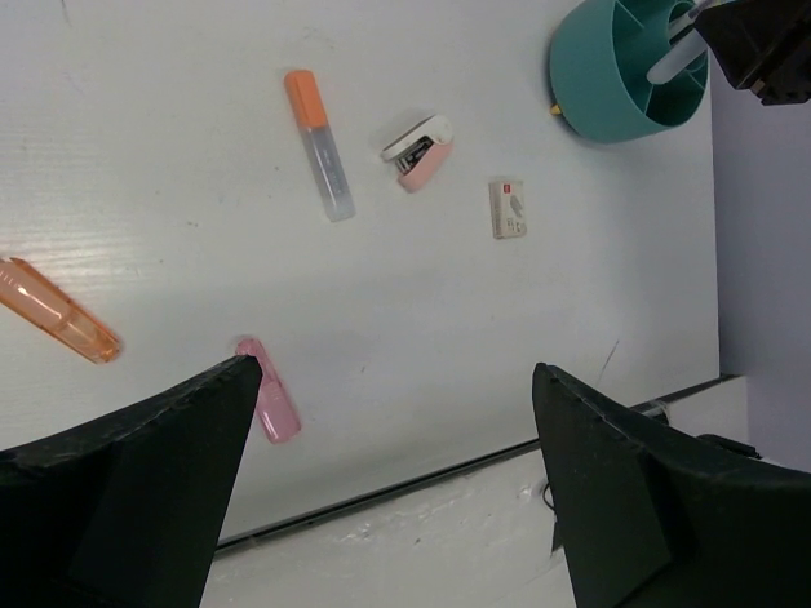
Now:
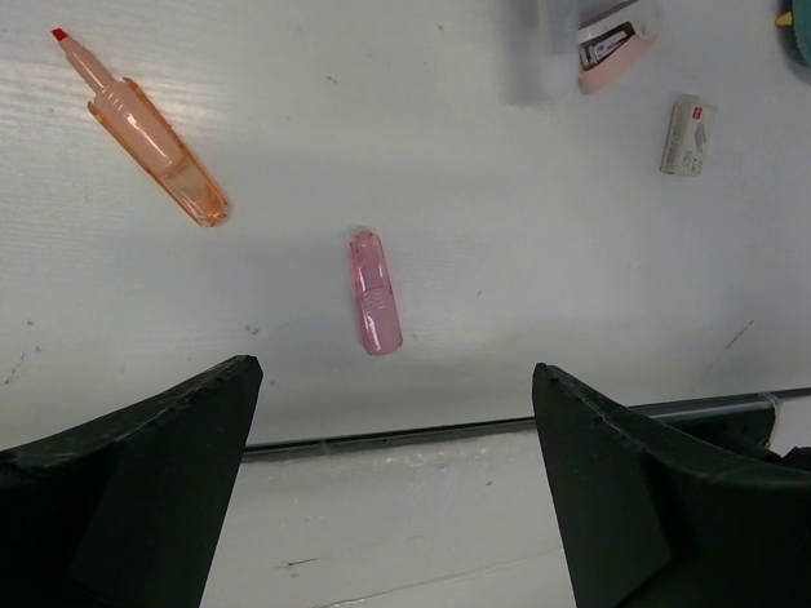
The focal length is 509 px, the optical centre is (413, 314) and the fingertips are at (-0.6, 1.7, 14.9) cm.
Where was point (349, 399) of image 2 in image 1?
[264, 489]
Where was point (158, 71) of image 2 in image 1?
[41, 247]
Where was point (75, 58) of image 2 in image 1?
out of view
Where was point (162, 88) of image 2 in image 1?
[46, 259]
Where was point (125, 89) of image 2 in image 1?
[13, 267]
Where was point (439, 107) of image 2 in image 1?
[289, 229]
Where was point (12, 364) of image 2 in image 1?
out of view
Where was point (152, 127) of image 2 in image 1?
[41, 292]
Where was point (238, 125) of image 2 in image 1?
[117, 276]
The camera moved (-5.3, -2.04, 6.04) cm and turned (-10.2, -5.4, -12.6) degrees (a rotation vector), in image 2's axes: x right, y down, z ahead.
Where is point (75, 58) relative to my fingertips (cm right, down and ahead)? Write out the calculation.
Match in image 1: out of view, so can't triangulate
Depth ~ 24.6 cm
Right of the camera ~ -16.6 cm
Down from the camera ~ -12.6 cm
From the fingertips = (right, down, depth) - fingertips = (-16.6, -12.6, 24.6) - (-0.6, 1.7, 14.9) = (-16.0, -14.3, 9.7) cm
Would closing now pinch that exact spot? no
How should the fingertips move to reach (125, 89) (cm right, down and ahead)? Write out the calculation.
Match in image 1: (13, 267)
Lens distortion: small, but the shift is too small to rely on once the turn is undone
Depth ~ 25.5 cm
Right of the camera ~ -14.6 cm
Down from the camera ~ -11.4 cm
From the fingertips = (right, down, depth) - fingertips = (-14.6, -11.4, 25.5) - (-0.6, 1.7, 14.9) = (-14.0, -13.1, 10.6) cm
Would closing now pinch that exact spot? no
